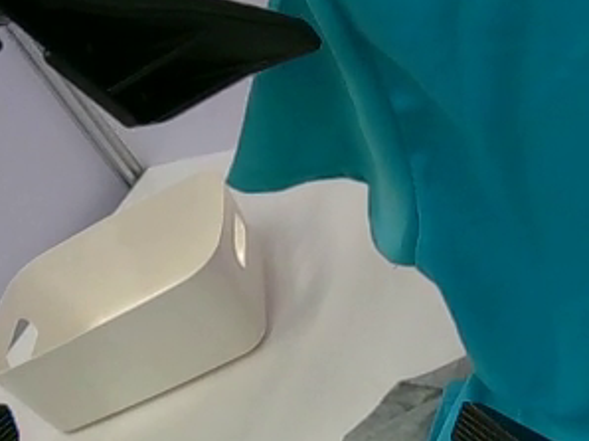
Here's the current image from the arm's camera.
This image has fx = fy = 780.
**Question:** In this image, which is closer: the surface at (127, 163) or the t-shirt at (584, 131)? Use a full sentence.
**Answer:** Checking the surface at (127, 163) against the t-shirt at (584, 131), the one with less depth is the t-shirt at (584, 131).

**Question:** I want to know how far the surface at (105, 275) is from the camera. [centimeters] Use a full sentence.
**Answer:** Relative to the camera, the surface at (105, 275) sits at a depth of 90.9 cm.

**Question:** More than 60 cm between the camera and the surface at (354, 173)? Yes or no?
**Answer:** no

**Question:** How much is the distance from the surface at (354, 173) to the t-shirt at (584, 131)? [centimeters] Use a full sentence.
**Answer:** The surface at (354, 173) and the t-shirt at (584, 131) sit about 13.7 cm from each other.

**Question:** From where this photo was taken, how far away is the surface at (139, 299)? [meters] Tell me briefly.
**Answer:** The depth of the surface at (139, 299) is 0.925 m.

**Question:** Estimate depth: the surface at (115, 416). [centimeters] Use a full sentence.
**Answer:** From the lens, the surface at (115, 416) is about 78.6 cm away.

